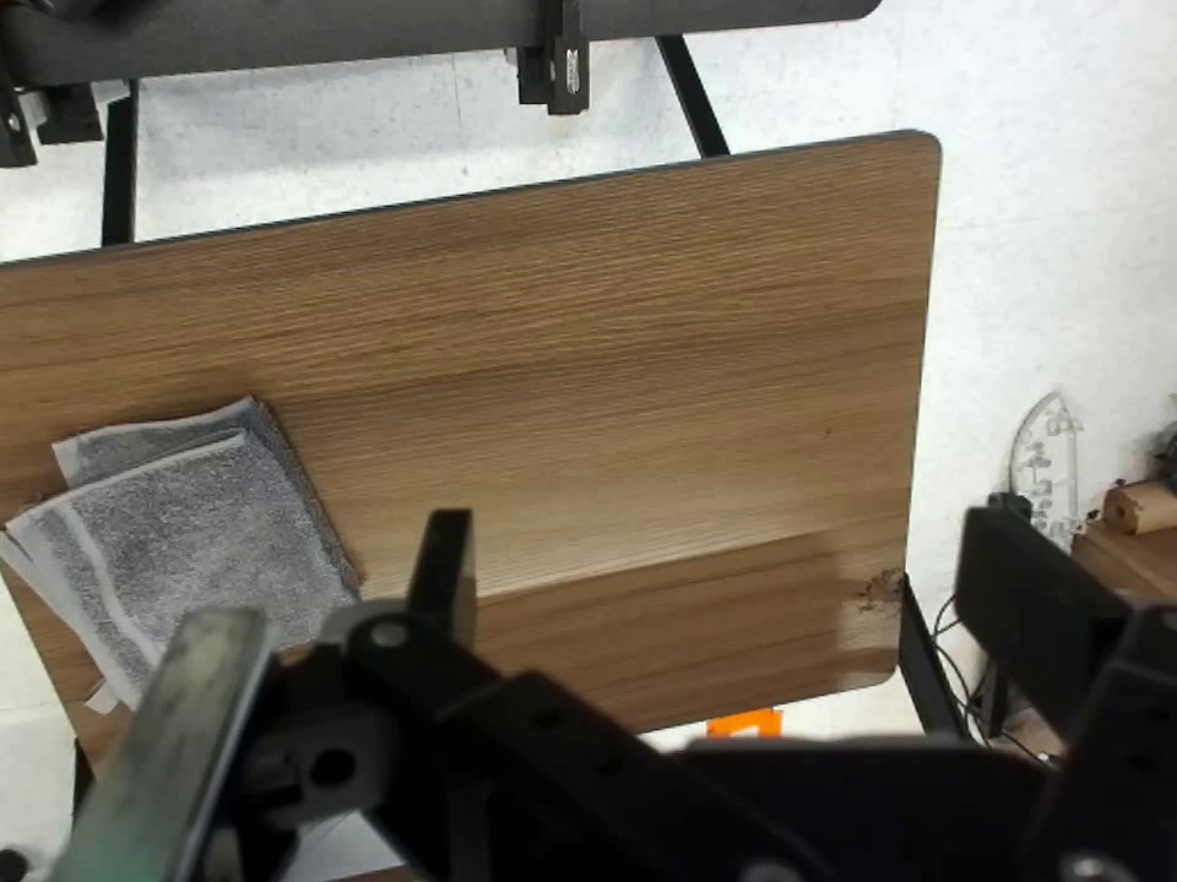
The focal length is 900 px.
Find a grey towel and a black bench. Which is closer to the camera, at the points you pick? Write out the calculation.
Grey towel: at (189, 528), depth ≈ 53.9 cm
Black bench: at (299, 43), depth ≈ 43.3 cm
Compare the depths: 43.3 < 53.9
Answer: black bench
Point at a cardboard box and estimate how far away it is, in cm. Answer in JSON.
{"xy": [1157, 556], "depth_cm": 135.5}
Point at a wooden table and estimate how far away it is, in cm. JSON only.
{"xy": [618, 369], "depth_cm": 57.0}
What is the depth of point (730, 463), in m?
0.61
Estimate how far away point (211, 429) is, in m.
0.53
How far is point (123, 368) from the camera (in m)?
0.52
